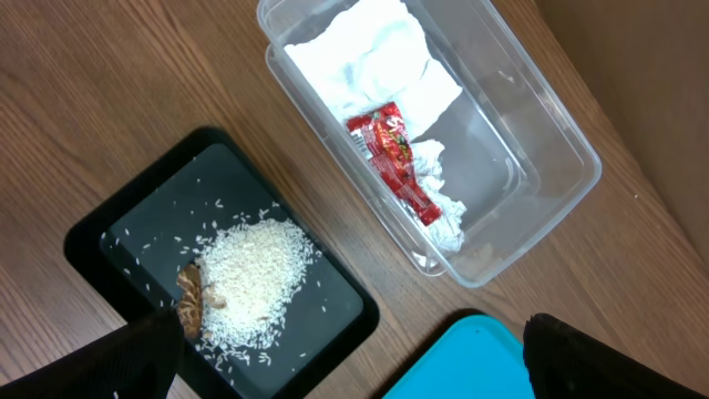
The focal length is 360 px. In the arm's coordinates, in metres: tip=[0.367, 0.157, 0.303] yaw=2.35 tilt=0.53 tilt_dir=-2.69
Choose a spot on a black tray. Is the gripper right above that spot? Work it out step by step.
Black tray: at (161, 208)
Where the gripper would land: (304, 242)
Error right in the picture ≈ -0.150 m
Error up in the picture ≈ 0.036 m
Picture right, in the arm's axes = (cos(yaw), sin(yaw)) = (cos(2.35), sin(2.35)) = (-0.703, 0.711)
Picture up, in the arm's axes = (-sin(yaw), cos(yaw)) = (-0.711, -0.703)
Move = error right × picture right + error up × picture up = -0.150 × (-0.703, 0.711) + 0.036 × (-0.711, -0.703) = (0.080, -0.132) m
Target = tip + move = (0.367, 0.157) + (0.080, -0.132) = (0.447, 0.025) m
Length of the move = √(0.080² + (-0.132)²) = 0.154 m
Lined up (within 0.02 m)? 0.154 ≥ 0.02, so no
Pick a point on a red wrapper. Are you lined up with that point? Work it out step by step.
Red wrapper: at (378, 129)
Where the gripper would land: (304, 242)
Error right in the picture ≈ 0.073 m
Error up in the picture ≈ 0.121 m
Picture right, in the arm's axes = (cos(yaw), sin(yaw)) = (cos(2.35), sin(2.35)) = (-0.703, 0.711)
Picture up, in the arm's axes = (-sin(yaw), cos(yaw)) = (-0.711, -0.703)
Move = error right × picture right + error up × picture up = 0.073 × (-0.703, 0.711) + 0.121 × (-0.711, -0.703) = (-0.137, -0.033) m
Target = tip + move = (0.367, 0.157) + (-0.137, -0.033) = (0.230, 0.124) m
Length of the move = √((-0.137)² + (-0.033)²) = 0.141 m
Lined up (within 0.02 m)? 0.141 ≥ 0.02, so no
